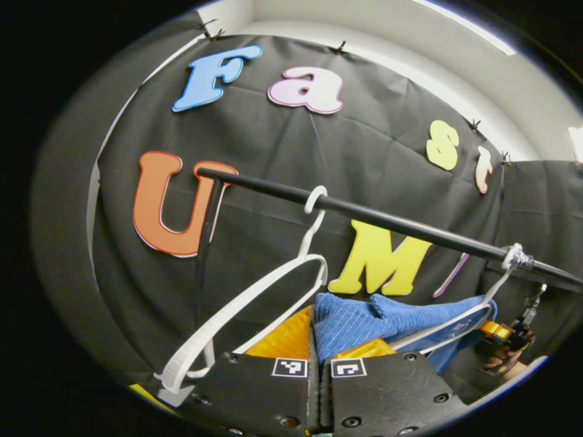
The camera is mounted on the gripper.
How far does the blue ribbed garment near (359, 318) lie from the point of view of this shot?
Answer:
Approximately 9.7 centimetres.
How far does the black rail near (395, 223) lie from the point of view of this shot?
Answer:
Approximately 15.4 centimetres.
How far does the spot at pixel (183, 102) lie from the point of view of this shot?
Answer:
Approximately 39.0 centimetres.
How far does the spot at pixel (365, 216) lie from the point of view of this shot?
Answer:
Approximately 16.7 centimetres.
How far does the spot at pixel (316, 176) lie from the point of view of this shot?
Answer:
Approximately 48.2 centimetres.
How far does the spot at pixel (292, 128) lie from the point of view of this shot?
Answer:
Approximately 45.2 centimetres.
